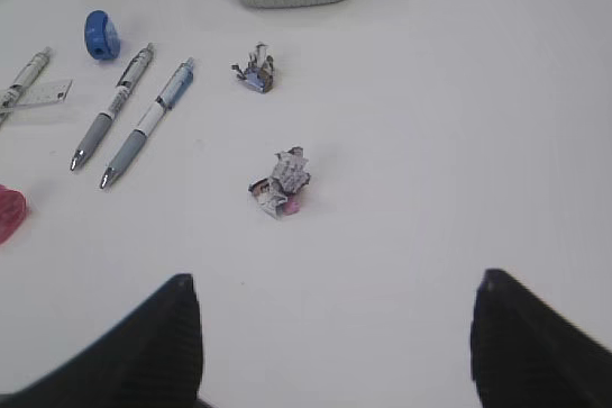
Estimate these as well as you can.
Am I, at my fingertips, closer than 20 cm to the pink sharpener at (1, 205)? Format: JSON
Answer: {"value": false}
